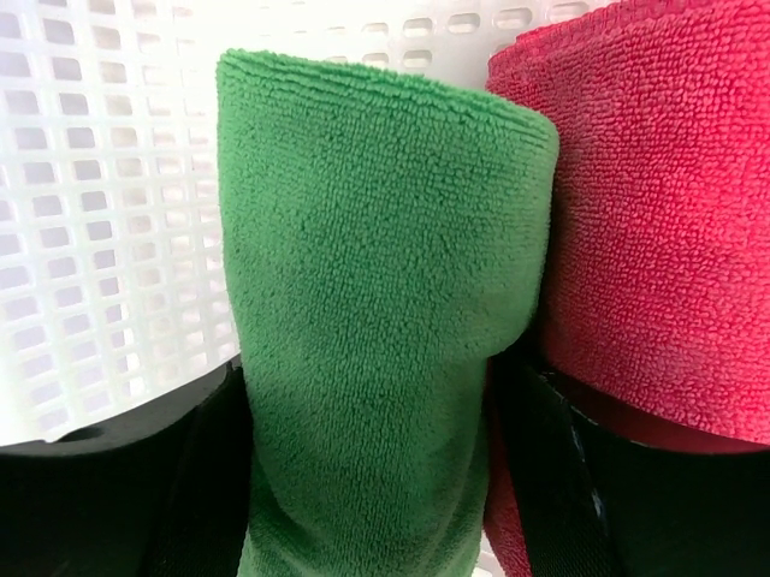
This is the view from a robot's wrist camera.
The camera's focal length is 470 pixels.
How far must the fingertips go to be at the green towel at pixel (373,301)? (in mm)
68
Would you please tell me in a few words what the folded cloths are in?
A plastic basket with holes
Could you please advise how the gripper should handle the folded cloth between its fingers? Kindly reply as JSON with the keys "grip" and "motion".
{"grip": "gentle but firm, since the cloth is soft and can be squeezed safely", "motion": "lift slowly so it does not unfold or snag on the basket"}
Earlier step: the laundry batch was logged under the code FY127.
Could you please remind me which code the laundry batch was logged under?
The laundry batch was logged under the code FY127.
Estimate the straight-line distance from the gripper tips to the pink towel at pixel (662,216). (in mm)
88
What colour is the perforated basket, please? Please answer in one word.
White
